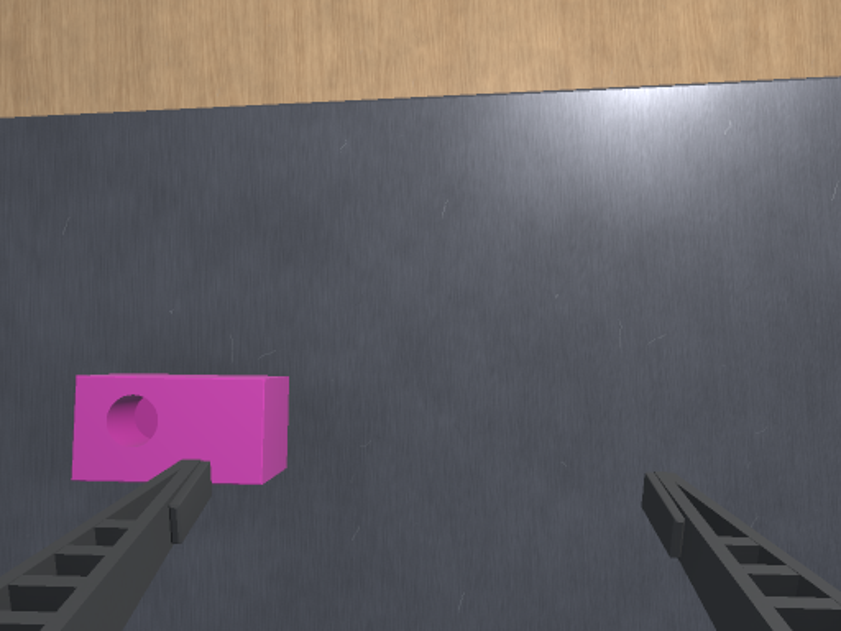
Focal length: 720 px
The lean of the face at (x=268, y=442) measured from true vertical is 2°.
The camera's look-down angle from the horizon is 86°.
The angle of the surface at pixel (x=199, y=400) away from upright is 90°.
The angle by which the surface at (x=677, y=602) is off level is 0°.
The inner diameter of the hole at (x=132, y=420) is 0.9 inches.
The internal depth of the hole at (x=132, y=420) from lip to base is 1.1 inches.
